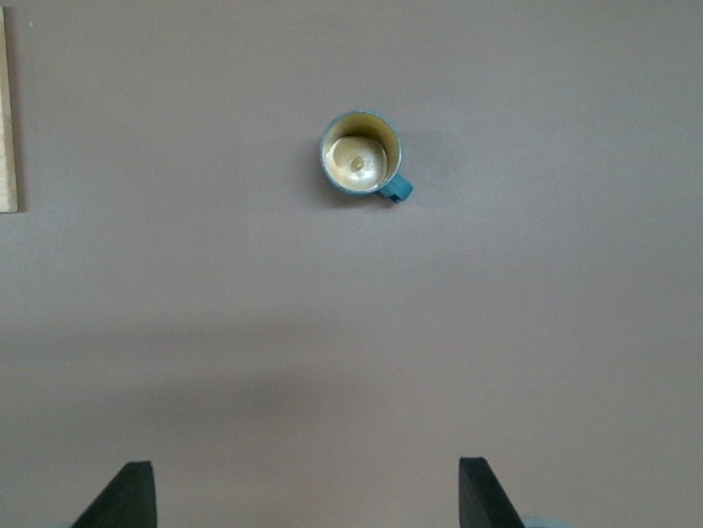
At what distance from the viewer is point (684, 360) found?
624 millimetres

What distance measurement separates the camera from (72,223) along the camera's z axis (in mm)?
612

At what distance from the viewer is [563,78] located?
61.2 centimetres

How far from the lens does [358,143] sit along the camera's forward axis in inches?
23.69

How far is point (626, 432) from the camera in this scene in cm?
62.6

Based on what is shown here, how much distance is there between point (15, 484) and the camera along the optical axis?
2.045 ft

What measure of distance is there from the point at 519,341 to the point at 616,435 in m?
0.169

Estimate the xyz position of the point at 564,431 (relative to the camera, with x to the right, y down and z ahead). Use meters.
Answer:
(0.259, 0.204, 0.626)

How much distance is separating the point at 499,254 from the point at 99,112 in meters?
0.502

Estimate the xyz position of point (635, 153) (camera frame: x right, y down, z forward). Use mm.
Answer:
(334, -130, 615)

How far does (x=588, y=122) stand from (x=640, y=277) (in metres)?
0.194

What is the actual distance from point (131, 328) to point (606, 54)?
648mm

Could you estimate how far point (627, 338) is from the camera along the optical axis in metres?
0.622

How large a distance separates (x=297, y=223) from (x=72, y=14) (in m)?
0.360

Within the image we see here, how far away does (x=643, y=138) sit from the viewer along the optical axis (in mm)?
615

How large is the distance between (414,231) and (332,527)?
0.378 m

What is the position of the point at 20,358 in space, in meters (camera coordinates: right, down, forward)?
(-0.405, 0.116, 0.617)

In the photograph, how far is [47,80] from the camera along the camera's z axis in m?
0.606
